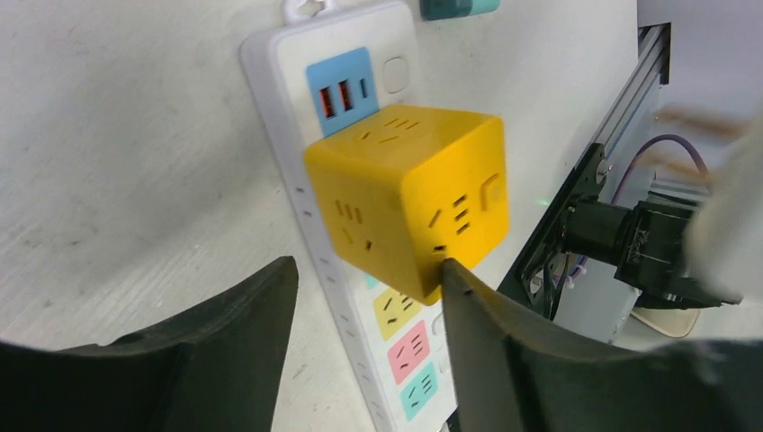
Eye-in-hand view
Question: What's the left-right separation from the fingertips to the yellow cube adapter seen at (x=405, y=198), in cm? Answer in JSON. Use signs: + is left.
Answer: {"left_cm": -1.3}

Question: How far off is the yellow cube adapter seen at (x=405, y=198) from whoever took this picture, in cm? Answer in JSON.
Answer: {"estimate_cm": 12.6}

